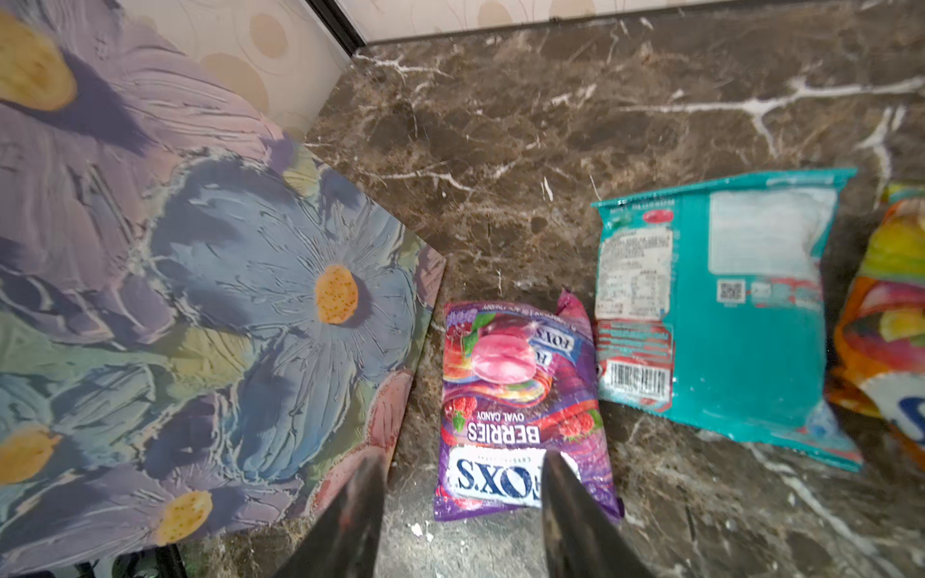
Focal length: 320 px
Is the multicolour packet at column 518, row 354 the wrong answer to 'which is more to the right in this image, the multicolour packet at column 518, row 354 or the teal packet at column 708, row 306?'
yes
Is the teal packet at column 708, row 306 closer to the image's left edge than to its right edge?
no
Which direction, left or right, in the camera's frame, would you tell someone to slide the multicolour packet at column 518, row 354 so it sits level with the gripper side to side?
left
